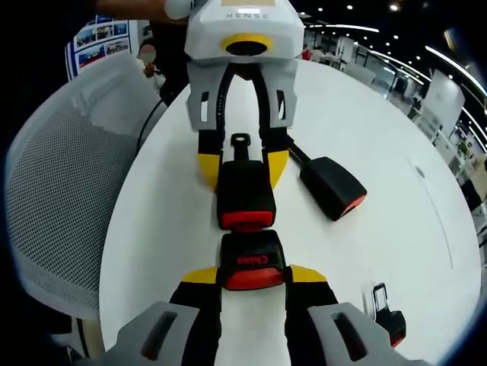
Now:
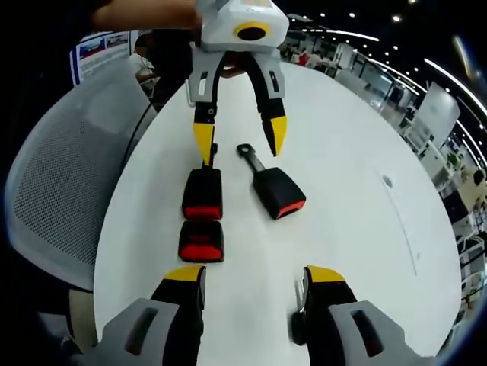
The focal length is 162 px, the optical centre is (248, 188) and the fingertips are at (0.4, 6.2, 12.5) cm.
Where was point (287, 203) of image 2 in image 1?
[350, 200]
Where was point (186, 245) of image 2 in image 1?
[232, 269]
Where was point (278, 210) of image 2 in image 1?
[342, 210]
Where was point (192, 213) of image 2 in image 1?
[232, 222]
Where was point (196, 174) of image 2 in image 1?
[228, 169]
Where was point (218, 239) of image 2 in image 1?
[277, 256]
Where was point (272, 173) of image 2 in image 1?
[324, 164]
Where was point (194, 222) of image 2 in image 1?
[236, 233]
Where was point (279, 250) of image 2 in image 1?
[344, 257]
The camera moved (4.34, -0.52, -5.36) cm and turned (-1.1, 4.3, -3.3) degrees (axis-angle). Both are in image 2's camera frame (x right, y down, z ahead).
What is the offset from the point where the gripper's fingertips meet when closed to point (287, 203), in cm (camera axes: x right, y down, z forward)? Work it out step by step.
Match in image 1: (350, 200)
Lens distortion: too large to triangulate
Depth by eye: about 20.3 cm
Right of the camera = (x - centre x) * depth / focal length = (287 - 248) * 20.3 / 162 = 4.9 cm
Down from the camera = (y - centre y) * depth / focal length = (203 - 188) * 20.3 / 162 = 1.9 cm
Offset = (right, down, depth) - fingertips = (4.9, 1.9, 20.3) - (0.4, 6.2, 12.5) = (4.5, -4.3, 7.8) cm
Between the fingers? no
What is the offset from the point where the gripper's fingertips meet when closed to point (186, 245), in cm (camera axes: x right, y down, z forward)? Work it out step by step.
Match in image 1: (232, 269)
Lens distortion: too large to triangulate
Depth by eye: about 15.6 cm
Right of the camera: about -6.7 cm
Down from the camera: about 6.0 cm
Offset = (right, down, depth) - fingertips = (-6.7, 6.0, 15.6) - (0.4, 6.2, 12.5) = (-7.1, -0.2, 3.1) cm
Between the fingers? no
